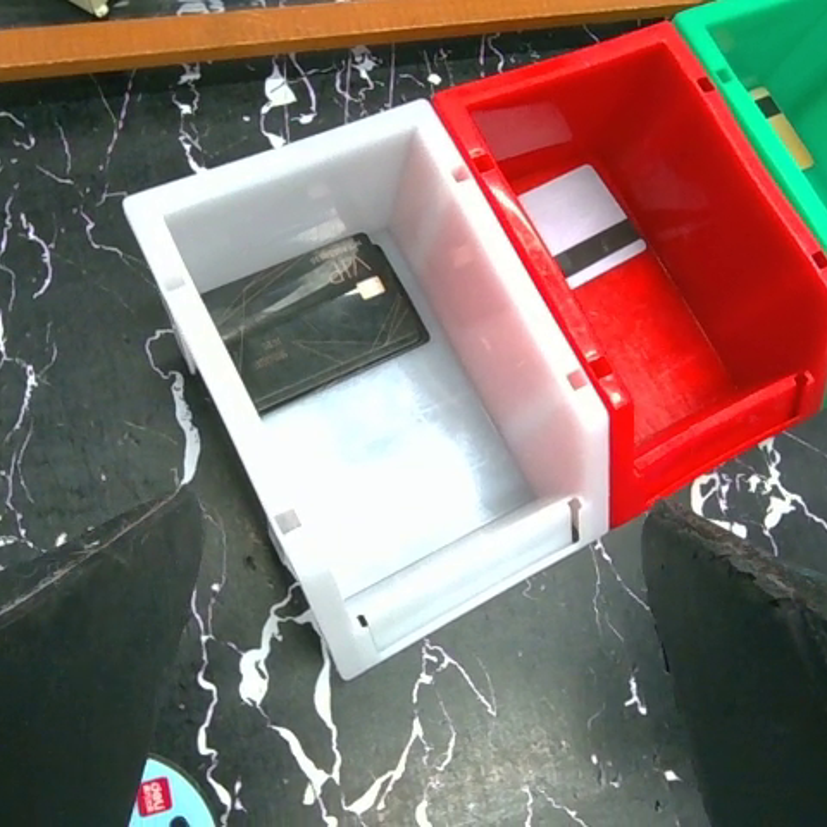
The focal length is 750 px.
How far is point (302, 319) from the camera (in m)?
0.327
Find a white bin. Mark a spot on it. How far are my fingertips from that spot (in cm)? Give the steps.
Where the fingertips would meet: pixel (415, 509), depth ≈ 14.9 cm
White bin: pixel (428, 472), depth ≈ 32.6 cm
Ahead = object depth − fingertip depth = 32.6 − 14.9 = 17.7 cm
Right of the fingertips ≈ 0.3 cm
Down from the fingertips ≈ 0.5 cm
Total distance = √(ahead² + right² + down²) = √(17.7² + 0.3² + 0.5²) = 17.7 cm
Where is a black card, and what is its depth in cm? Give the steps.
Position in the image: (316, 317)
Opposite edges: (291, 261), (342, 377)
Size in the image = √((342 − 291)² + (377 − 261)²) = 127 px
Actual size ≈ 5.8 cm
Depth = focal length × actual size / size in the image = 750 × 5.8 / 127 = 34.3 cm
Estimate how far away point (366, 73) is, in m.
0.375
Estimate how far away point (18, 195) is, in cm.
32.5
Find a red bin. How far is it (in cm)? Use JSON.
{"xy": [686, 279], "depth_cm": 36.5}
